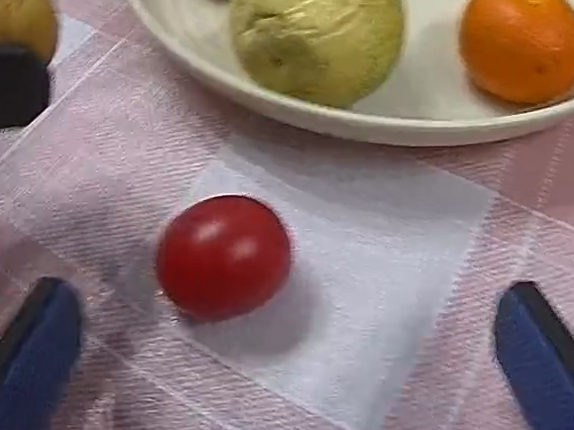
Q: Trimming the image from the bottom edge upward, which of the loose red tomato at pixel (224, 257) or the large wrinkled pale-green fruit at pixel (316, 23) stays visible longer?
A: The large wrinkled pale-green fruit.
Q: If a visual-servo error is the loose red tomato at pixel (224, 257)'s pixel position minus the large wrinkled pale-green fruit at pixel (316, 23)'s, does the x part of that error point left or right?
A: Left.
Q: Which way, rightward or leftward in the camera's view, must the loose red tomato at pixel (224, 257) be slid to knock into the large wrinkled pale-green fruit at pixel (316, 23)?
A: Rightward.
